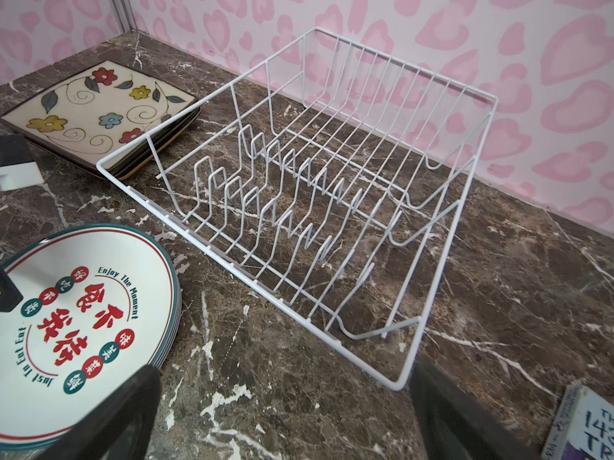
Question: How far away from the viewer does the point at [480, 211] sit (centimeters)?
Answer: 45.7 cm

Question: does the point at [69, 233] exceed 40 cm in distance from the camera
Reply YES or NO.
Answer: NO

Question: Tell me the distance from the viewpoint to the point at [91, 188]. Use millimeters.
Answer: 357 mm

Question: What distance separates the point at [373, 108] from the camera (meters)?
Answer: 0.528 m

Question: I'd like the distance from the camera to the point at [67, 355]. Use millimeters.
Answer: 232 mm

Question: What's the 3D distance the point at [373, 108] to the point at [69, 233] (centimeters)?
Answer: 53.3 cm

